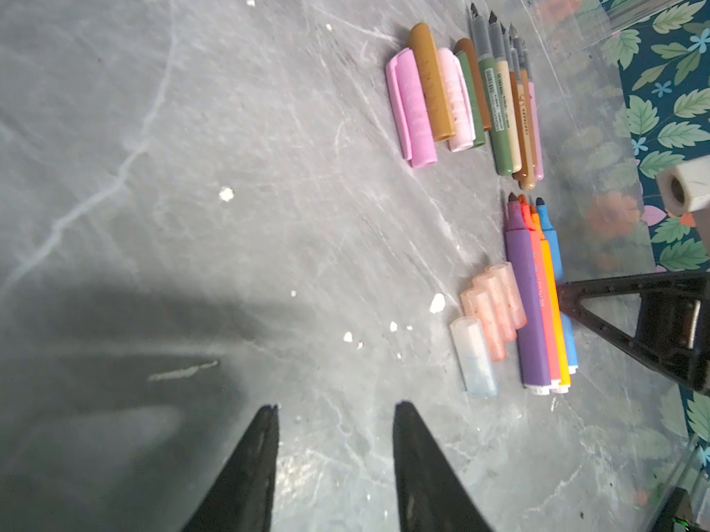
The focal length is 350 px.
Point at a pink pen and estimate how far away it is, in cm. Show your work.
Position in the image: (402, 69)
Edge pixels: (397, 54), (422, 167)
Apparent size = √((422 - 397)² + (167 - 54)²) = 116 px
Physical size ≈ 5.6 cm
Distance from the camera = focal length · physical size / apparent size = 350 · 5.6 / 116 = 16.9 cm
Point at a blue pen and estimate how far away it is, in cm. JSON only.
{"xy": [539, 202], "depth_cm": 26.8}
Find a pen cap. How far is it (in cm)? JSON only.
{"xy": [467, 329], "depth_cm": 17.8}
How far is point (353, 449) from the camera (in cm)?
13.2
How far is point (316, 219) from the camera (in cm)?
13.8
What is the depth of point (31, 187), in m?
0.085
